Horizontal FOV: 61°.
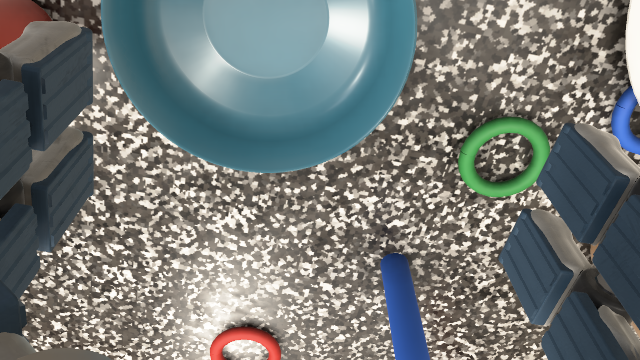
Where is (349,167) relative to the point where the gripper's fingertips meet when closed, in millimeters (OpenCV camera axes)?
(22, -3, 270)

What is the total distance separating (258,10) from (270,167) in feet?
0.331

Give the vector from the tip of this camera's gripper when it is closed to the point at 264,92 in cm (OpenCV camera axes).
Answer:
(-3.8, -5.4, 22.6)

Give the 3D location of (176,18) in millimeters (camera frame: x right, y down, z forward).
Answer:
(-91, -102, 346)

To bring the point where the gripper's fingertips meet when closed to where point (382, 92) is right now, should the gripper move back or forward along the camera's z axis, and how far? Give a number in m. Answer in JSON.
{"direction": "forward", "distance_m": 0.196}

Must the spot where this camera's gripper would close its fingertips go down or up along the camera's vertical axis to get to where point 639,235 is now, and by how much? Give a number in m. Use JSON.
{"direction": "down", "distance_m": 0.017}

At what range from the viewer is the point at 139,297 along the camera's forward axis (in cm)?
48.8

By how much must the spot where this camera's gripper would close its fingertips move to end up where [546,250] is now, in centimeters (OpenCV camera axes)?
(5.9, 2.5, -0.6)

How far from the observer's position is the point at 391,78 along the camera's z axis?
0.338 m

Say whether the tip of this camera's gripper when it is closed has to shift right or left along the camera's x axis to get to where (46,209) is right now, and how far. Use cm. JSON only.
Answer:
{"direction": "left", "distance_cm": 6.2}

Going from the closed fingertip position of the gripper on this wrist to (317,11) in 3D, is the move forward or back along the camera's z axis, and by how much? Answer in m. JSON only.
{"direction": "forward", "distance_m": 0.201}

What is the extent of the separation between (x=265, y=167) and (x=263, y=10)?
0.330ft

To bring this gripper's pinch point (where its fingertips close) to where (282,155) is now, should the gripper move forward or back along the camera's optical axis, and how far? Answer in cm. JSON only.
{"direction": "forward", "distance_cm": 21.9}

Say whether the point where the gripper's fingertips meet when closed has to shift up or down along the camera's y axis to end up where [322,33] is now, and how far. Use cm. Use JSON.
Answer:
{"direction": "up", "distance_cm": 9.0}

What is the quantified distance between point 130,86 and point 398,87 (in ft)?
0.534

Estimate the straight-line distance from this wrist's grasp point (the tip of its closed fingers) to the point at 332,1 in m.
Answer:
0.224

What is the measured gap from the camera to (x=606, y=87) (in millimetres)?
387

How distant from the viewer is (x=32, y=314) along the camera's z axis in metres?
0.497

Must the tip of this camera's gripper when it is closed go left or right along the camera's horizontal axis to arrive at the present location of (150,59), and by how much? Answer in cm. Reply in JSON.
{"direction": "left", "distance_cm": 10.8}

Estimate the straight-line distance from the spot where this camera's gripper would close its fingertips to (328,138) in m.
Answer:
0.217
